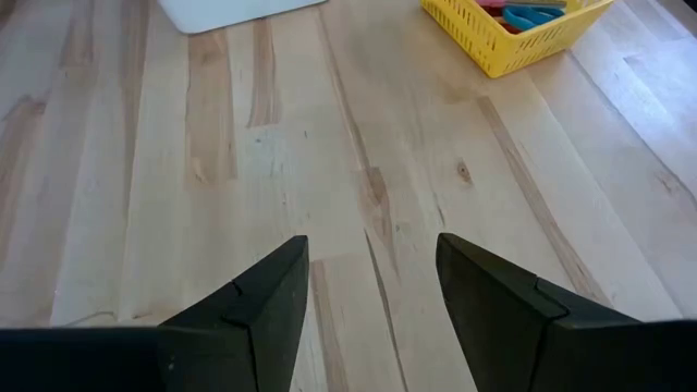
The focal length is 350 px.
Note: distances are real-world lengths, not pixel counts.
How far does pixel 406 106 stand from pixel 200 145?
179mm

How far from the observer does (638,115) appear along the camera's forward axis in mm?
287

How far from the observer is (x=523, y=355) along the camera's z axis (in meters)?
0.069

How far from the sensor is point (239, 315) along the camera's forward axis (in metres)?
0.061

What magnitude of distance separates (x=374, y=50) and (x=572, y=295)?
0.317 metres

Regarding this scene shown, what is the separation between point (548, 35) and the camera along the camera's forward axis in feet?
0.916

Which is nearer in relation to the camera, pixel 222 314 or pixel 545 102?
pixel 222 314

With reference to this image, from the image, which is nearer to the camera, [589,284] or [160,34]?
[589,284]

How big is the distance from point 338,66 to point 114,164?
8.39 inches

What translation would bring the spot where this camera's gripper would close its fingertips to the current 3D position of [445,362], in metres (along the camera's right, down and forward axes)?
(0.049, 0.082, 0.101)

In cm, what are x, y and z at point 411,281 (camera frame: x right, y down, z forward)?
(4.3, 5.8, 23.5)

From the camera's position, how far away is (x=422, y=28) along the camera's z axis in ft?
1.161

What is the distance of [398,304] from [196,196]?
0.172 meters

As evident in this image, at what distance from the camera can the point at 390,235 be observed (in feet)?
0.823

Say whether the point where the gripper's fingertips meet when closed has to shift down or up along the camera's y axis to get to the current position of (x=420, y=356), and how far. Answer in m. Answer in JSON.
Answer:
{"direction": "down", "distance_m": 0.080}

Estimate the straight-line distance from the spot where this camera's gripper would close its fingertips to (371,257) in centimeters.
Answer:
13.8

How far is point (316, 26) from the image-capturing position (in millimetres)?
365

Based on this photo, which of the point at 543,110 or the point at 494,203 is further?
the point at 543,110

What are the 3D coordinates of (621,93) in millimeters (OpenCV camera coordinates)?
(235, -86, 300)

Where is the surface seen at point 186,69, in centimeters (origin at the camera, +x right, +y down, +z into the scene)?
(-15.7, -12.2, 34.5)

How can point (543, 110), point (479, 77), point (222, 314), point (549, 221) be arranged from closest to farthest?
point (222, 314), point (549, 221), point (543, 110), point (479, 77)

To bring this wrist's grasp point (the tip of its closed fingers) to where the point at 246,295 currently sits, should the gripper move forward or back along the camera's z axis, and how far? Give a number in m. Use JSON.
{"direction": "back", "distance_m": 0.041}

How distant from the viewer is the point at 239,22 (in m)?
0.373

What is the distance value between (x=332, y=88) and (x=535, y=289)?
0.279 metres

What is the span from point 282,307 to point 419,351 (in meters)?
0.165

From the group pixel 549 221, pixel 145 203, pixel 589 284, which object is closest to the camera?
pixel 589 284

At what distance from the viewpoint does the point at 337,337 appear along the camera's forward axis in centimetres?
22.0
